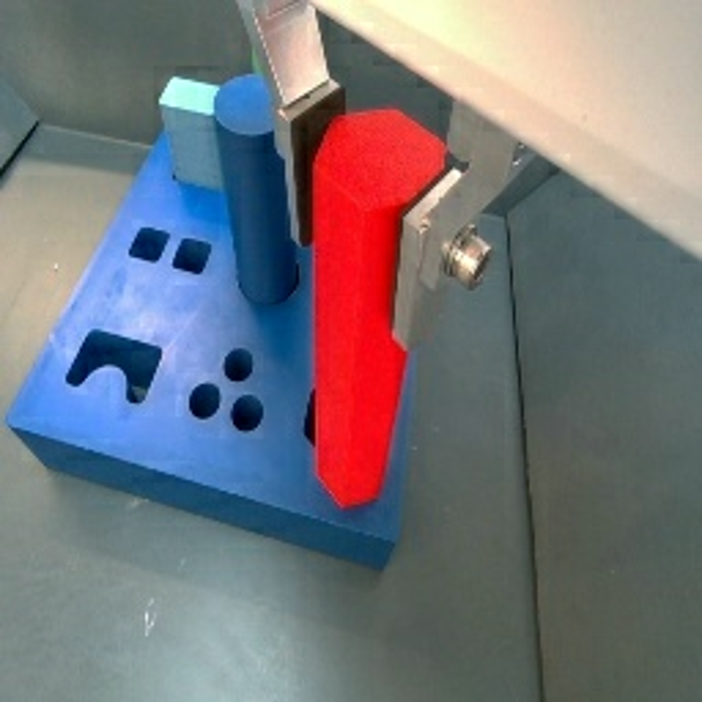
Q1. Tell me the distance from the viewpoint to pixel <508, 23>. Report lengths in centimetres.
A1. 6.7

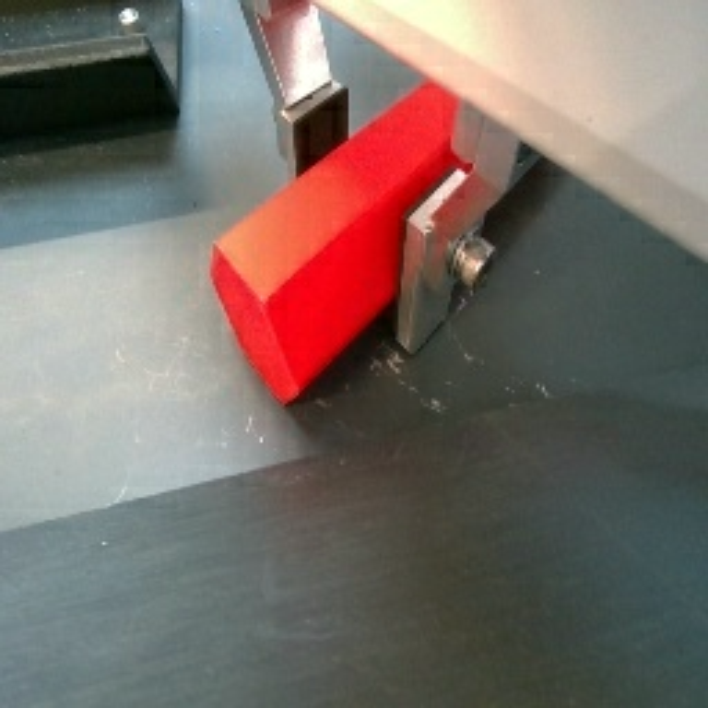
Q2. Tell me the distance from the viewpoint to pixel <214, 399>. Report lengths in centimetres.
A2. 13.3

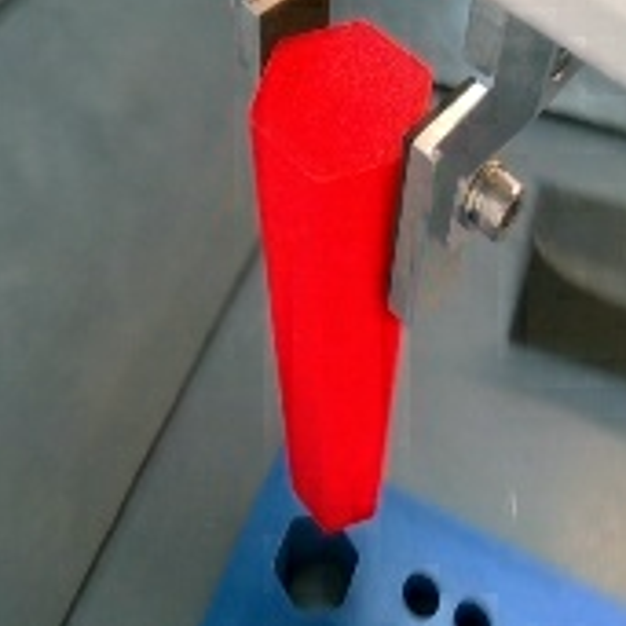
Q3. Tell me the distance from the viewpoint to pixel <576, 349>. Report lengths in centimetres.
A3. 40.9

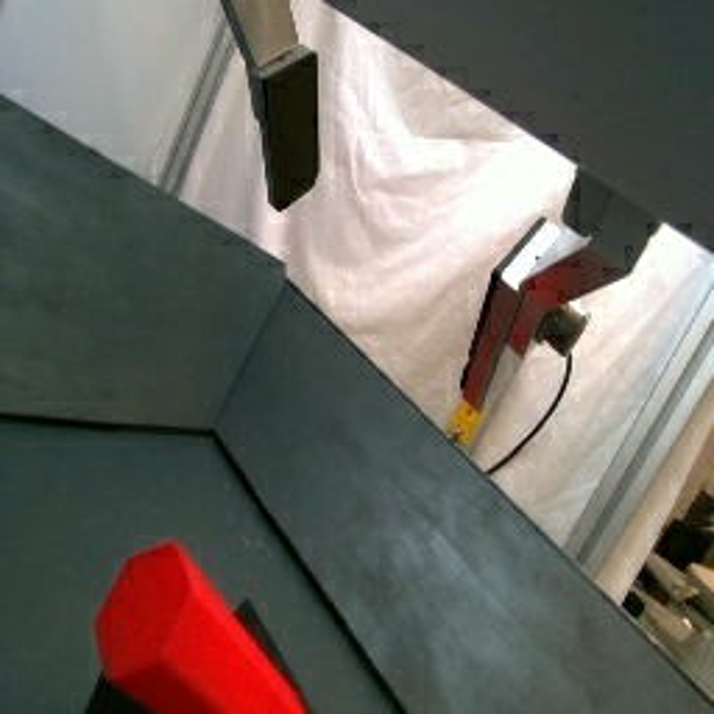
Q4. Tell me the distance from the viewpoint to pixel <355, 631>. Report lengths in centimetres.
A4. 40.3

